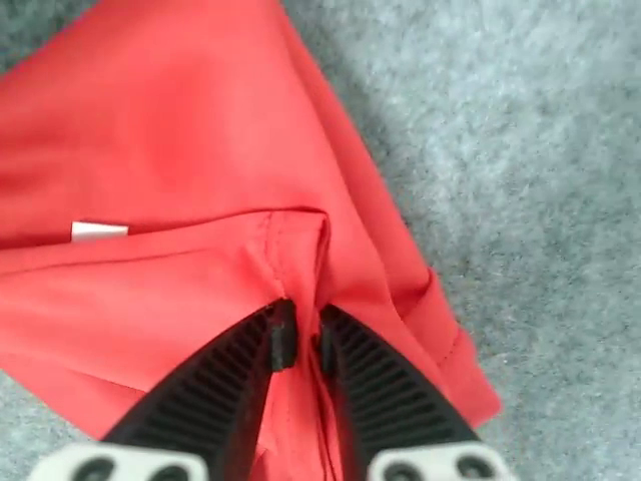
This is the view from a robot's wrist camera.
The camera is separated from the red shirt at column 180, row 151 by 5.3 inches.
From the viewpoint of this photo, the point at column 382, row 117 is 5.2 inches away.
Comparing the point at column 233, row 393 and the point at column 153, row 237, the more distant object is the point at column 153, row 237.
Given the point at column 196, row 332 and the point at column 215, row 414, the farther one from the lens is the point at column 196, row 332.
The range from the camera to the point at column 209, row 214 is 5.6 inches.
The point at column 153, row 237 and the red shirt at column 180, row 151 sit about 1.1 inches from each other.
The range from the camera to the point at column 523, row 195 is 5.7 inches.
